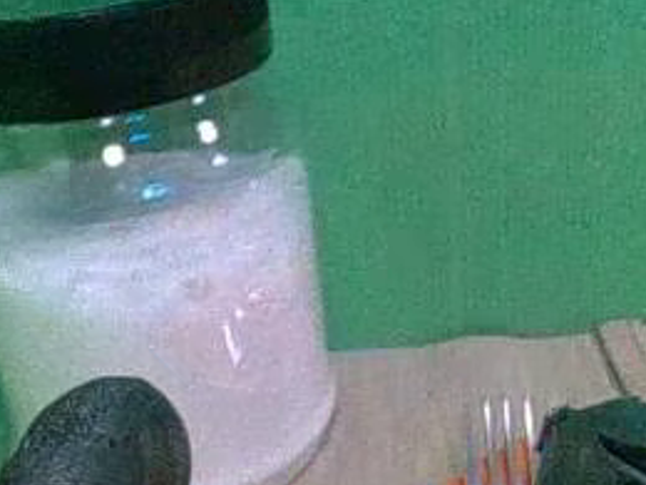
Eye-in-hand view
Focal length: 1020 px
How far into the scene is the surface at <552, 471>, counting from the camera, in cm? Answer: 9.6 cm
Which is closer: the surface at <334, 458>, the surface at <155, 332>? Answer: the surface at <155, 332>
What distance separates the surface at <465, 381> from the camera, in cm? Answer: 36.2 cm
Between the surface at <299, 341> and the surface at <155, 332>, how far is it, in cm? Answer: 5.4 cm
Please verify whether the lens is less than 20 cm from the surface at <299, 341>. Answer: nope
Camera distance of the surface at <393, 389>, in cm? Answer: 36.2 cm
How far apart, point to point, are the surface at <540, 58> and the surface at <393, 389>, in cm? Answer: 12.3 cm
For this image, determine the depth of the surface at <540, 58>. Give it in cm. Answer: 34.5 cm
